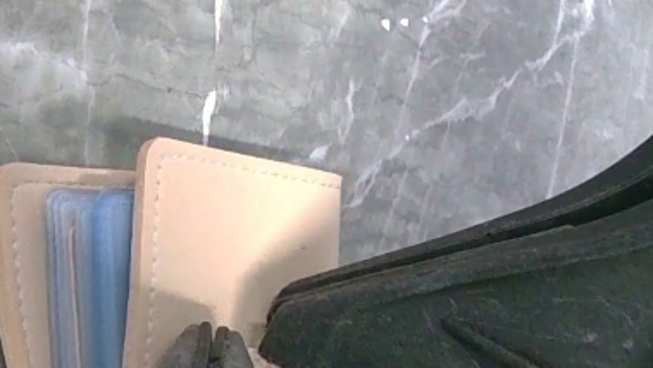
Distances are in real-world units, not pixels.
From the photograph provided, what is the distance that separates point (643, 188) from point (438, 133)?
0.088 metres

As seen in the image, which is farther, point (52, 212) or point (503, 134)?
point (503, 134)

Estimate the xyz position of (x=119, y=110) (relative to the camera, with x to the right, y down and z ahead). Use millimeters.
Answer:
(-40, -14, 143)

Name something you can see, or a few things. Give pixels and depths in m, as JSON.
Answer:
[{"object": "tan rectangular leather-look card holder", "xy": [238, 241], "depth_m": 0.150}, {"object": "pale blue plastic card", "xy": [88, 281], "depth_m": 0.130}]

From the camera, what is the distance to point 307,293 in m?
0.148

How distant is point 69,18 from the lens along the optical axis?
137 mm

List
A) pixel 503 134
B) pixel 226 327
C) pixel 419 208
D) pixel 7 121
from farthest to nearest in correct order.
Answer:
pixel 503 134 > pixel 419 208 > pixel 226 327 > pixel 7 121

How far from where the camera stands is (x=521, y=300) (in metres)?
0.135

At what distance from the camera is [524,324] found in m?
0.135

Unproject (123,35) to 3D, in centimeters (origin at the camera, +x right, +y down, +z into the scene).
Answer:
(-4.0, -2.9, 14.5)

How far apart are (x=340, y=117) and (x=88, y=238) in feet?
0.273

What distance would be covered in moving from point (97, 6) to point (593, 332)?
0.356 feet

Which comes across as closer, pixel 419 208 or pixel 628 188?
pixel 628 188

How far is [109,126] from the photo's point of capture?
14.1 cm

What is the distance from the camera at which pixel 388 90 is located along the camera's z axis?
21.3 centimetres

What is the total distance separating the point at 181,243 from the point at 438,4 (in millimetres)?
130

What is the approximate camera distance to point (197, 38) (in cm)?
16.0

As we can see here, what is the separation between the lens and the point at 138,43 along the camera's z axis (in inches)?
5.83
